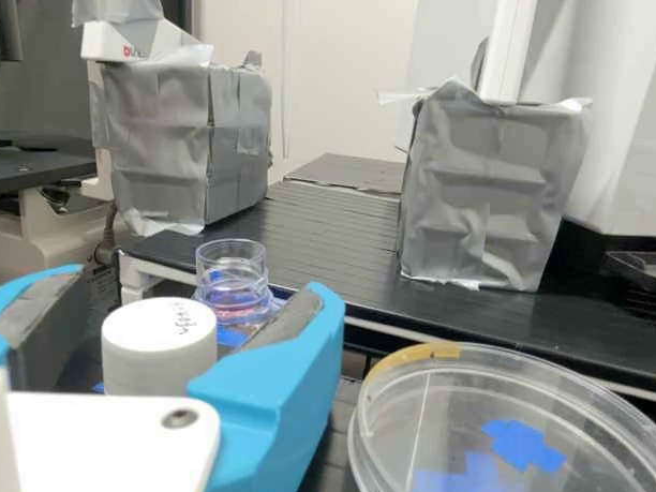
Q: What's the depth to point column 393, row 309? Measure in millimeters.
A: approx. 262 mm
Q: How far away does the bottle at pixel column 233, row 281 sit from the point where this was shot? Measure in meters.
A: approx. 0.219 m
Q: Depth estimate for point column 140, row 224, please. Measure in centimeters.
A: approx. 36.6 cm
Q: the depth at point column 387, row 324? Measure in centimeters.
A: approx. 25.7 cm
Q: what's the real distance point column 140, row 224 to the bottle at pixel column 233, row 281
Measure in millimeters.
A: approx. 180 mm
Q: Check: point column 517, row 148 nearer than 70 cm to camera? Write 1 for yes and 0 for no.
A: 1
